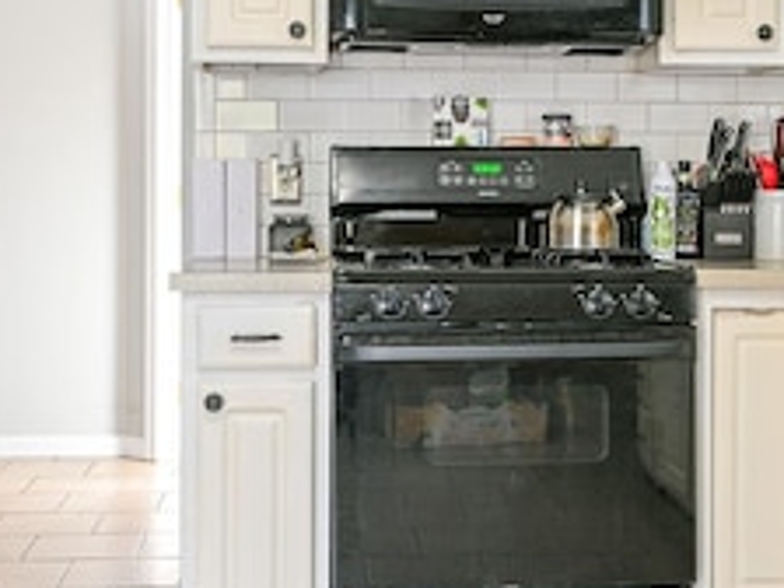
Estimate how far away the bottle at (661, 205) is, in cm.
364.3
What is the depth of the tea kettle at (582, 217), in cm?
363.9
